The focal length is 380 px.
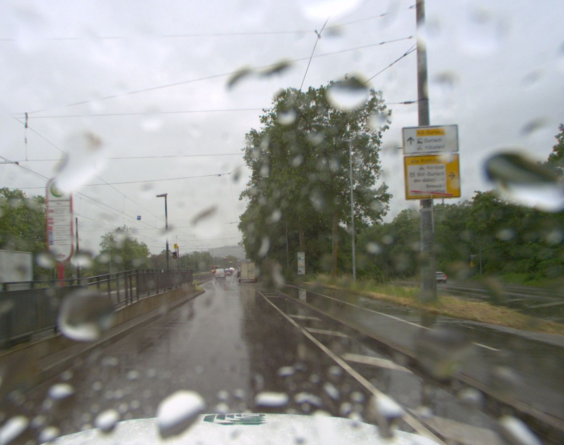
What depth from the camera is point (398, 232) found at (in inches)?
595

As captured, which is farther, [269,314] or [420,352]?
[269,314]

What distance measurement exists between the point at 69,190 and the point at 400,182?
1149 centimetres

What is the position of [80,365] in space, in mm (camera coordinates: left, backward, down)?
(3265, -5510, 2276)

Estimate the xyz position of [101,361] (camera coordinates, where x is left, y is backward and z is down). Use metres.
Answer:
(2.98, -5.66, 2.25)

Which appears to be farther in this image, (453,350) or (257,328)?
(257,328)

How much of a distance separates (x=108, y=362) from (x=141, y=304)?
5.95m

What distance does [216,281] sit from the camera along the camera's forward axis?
5998cm

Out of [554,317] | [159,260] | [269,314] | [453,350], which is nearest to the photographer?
[453,350]

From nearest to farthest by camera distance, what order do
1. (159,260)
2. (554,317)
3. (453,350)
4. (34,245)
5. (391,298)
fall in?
(453,350), (554,317), (391,298), (159,260), (34,245)

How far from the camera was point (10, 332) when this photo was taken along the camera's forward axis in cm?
487

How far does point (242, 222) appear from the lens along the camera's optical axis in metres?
79.3

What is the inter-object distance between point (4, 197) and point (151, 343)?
55.3m

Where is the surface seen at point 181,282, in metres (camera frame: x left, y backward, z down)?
(5.60, -20.14, 3.28)

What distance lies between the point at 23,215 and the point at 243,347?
5247 cm

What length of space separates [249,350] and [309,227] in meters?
33.5

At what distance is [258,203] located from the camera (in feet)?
178

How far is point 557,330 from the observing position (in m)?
9.45

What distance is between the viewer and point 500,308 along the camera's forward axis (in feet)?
44.8

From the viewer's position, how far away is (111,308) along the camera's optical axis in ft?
29.9

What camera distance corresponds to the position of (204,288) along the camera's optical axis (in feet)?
89.7

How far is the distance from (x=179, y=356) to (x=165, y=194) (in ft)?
43.1

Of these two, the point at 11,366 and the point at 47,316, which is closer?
the point at 11,366
